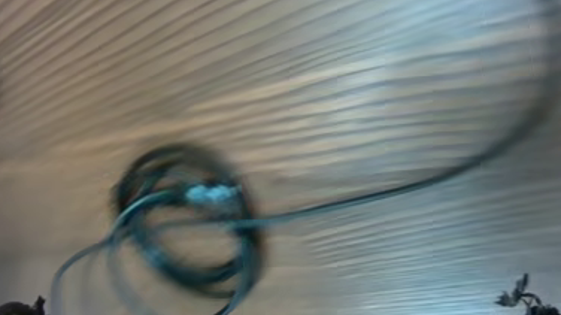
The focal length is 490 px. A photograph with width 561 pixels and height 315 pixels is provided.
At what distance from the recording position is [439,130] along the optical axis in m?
0.245

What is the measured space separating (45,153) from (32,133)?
0.018 m

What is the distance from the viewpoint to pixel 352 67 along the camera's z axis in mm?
254

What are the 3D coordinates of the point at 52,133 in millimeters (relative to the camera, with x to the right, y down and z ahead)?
(-165, -17, 353)

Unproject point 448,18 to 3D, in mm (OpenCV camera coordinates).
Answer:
(80, -67, 230)

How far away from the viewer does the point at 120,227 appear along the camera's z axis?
0.351 meters

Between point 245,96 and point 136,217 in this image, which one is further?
point 136,217

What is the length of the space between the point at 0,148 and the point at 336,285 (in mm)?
281

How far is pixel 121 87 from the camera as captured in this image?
1.040ft

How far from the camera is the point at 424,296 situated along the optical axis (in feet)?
0.892

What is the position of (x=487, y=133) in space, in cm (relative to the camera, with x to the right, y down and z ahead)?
(10.2, -1.2, 23.6)

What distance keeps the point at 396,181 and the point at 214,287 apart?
14.9 centimetres

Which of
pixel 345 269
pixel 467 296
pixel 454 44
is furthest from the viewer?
pixel 345 269

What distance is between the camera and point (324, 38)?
0.840ft

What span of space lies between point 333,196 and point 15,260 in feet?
0.959

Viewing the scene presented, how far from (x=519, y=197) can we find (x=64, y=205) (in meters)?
0.310

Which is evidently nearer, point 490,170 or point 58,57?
point 490,170

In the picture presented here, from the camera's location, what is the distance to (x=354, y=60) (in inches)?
9.95

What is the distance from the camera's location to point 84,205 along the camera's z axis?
36.0 cm

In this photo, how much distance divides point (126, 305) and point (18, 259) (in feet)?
0.366

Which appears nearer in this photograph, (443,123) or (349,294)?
(443,123)

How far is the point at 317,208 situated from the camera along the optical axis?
28.4 centimetres

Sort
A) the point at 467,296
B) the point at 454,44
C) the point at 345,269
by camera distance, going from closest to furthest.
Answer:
the point at 454,44 → the point at 467,296 → the point at 345,269
